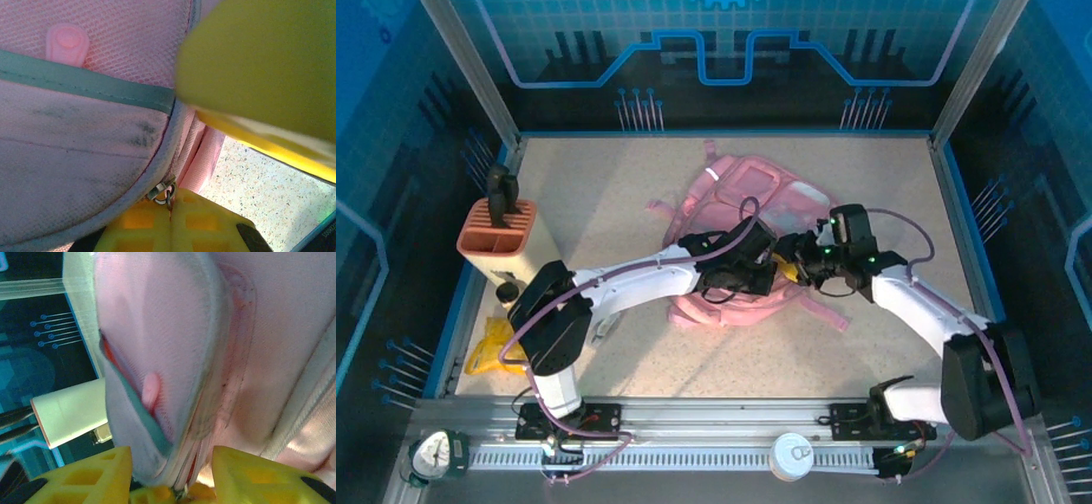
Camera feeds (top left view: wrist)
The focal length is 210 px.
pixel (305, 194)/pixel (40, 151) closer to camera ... Pixel (40, 151)
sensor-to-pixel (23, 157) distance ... 0.063 meters
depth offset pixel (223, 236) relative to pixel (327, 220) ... -0.233 meters
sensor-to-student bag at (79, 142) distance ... 0.065 meters
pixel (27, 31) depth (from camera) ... 0.075 meters
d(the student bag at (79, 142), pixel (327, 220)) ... 0.365 meters
